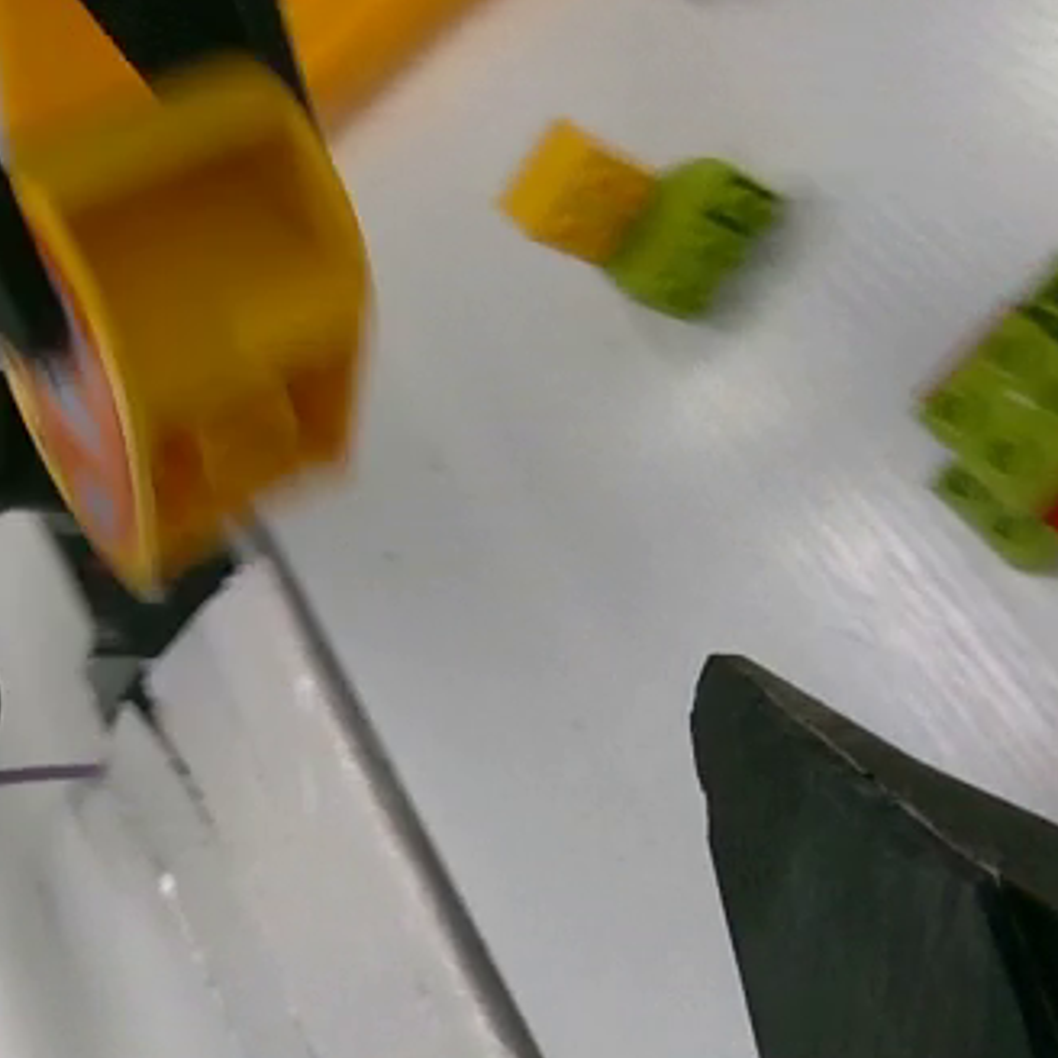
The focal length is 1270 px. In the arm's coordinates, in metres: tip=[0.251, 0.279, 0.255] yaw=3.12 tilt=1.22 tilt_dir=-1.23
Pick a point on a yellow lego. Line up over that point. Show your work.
Yellow lego: pixel (191, 301)
Where the gripper would land: (1036, 730)
Offset right in the image ≈ 0.007 m, after correcting for the viewing angle (in raw pixels, the point is left of the landing spot)
Offset up in the image ≈ 0.037 m
Image right, in the arm's axes = (cos(yaw), sin(yaw)) = (cos(3.12), sin(3.12)) = (-1.000, 0.022)
Image up, in the arm's axes = (-sin(yaw), cos(yaw)) = (-0.022, -1.000)
Move = offset right * image right + offset up * image up = 0.007 * (-1.000, 0.022) + 0.037 * (-0.022, -1.000) = (-0.008, -0.037) m
Goal = tip + move = (0.251, 0.279) + (-0.008, -0.037) = (0.243, 0.242) m
Distance to move = sqrt((-0.008)^2 + (-0.037)^2) = 0.038 m
Lined up to begin with (within 0.02 m)? 0.038 >= 0.02, so no
